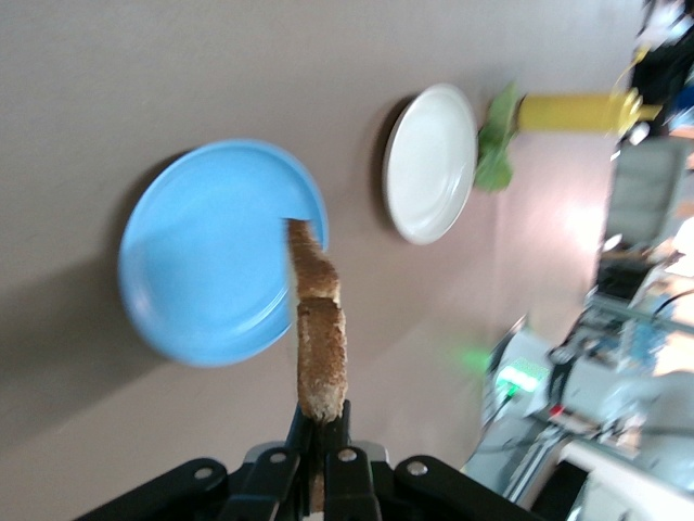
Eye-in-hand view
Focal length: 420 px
For my lab report, what is the width of the slice at column 321, row 342 in cm? Answer: Around 1.7 cm across.
which one is more distant the slice at column 321, row 342 or the blue plate at column 202, row 255 Answer: It would be the blue plate.
